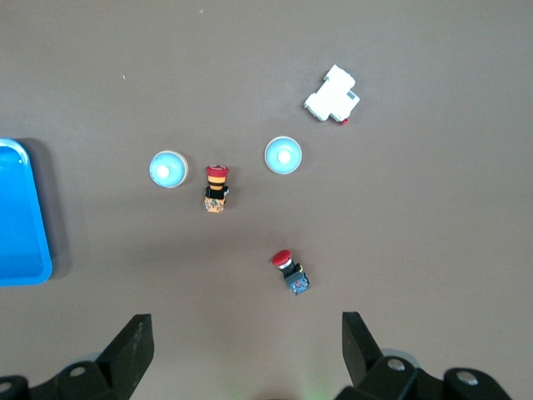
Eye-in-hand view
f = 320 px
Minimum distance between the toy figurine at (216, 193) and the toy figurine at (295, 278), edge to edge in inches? 5.0 in
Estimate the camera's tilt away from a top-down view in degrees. 12°
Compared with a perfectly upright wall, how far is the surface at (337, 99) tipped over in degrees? 89°
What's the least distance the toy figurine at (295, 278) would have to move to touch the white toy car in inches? 9.2 in
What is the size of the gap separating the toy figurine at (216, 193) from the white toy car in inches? 6.4 in
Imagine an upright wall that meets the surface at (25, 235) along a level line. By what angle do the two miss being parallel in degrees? 89°
